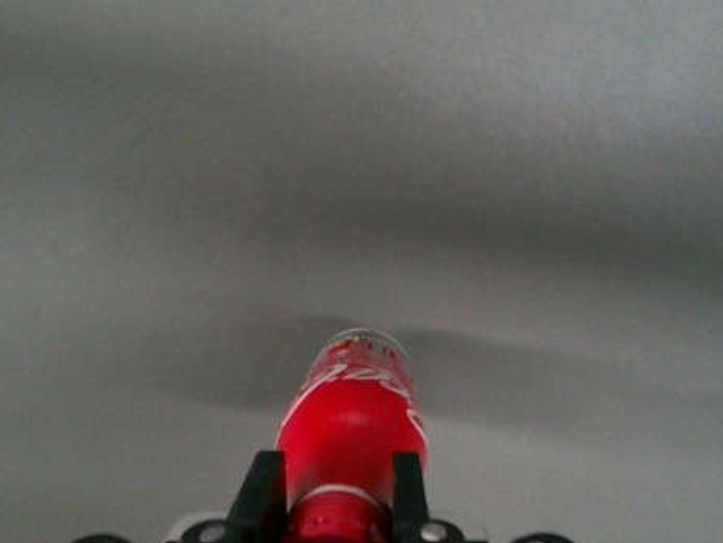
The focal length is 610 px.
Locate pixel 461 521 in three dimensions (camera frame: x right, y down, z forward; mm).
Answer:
(61, 153, 368)

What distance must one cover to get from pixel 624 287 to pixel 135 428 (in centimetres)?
30.4

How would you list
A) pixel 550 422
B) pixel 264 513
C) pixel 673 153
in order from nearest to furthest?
1. pixel 264 513
2. pixel 673 153
3. pixel 550 422

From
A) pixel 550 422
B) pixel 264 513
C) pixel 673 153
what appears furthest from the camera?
pixel 550 422

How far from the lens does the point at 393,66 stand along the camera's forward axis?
33.3cm

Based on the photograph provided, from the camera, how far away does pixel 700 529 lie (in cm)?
36.1

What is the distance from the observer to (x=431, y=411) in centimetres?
35.9

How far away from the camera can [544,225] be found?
1.115 feet

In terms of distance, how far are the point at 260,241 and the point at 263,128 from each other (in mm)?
64

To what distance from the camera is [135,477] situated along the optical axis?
37.8 cm

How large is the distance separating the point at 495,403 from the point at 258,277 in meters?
0.16

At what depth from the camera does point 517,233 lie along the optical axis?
0.34 m

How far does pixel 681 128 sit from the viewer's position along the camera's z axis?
32.8 cm

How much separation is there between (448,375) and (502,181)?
11.6 centimetres

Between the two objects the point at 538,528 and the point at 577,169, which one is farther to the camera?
the point at 538,528

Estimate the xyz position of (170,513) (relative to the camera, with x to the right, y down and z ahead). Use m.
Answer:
(-0.121, 0.153, 0.380)

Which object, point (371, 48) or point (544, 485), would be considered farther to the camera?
point (544, 485)

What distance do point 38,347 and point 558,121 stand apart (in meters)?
0.33

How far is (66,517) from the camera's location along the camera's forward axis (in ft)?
1.26

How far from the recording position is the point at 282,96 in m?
0.34

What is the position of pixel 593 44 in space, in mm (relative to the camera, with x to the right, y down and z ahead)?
(125, -122, 325)

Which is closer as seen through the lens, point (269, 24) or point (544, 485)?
point (269, 24)

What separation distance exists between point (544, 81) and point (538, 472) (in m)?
0.23
